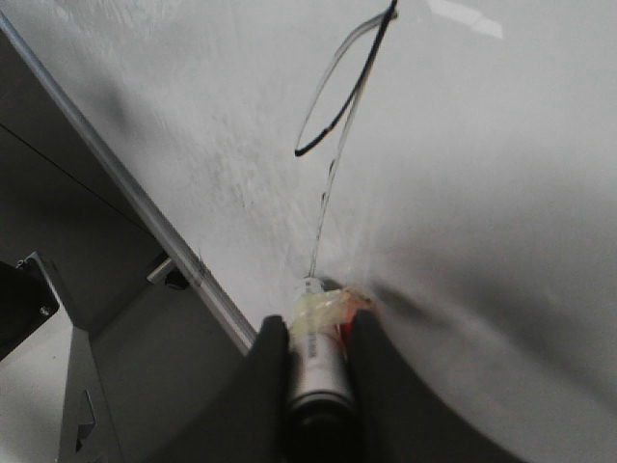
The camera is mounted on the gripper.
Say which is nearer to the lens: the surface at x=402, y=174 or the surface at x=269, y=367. the surface at x=269, y=367
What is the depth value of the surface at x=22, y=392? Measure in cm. approximately 45.2 cm
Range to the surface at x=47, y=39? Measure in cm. approximately 45.1 cm
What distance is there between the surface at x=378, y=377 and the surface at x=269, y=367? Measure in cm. approximately 2.0 cm
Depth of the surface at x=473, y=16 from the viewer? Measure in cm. approximately 13.3 cm
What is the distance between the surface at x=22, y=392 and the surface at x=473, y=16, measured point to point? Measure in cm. approximately 50.2 cm
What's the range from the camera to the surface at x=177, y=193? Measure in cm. approximately 30.8 cm
